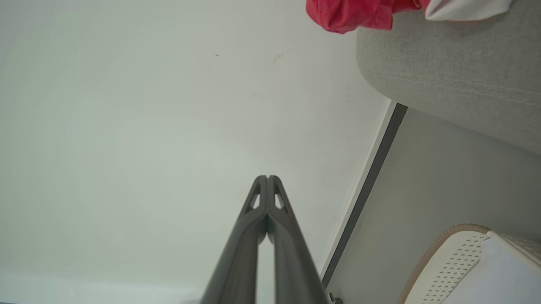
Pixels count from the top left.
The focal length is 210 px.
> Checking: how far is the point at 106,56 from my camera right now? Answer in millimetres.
521
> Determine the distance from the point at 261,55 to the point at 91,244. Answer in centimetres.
96.0
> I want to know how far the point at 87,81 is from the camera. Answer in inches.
21.4
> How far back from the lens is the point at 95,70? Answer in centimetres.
53.5
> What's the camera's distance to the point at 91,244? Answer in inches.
31.7
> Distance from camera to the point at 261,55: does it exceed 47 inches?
no
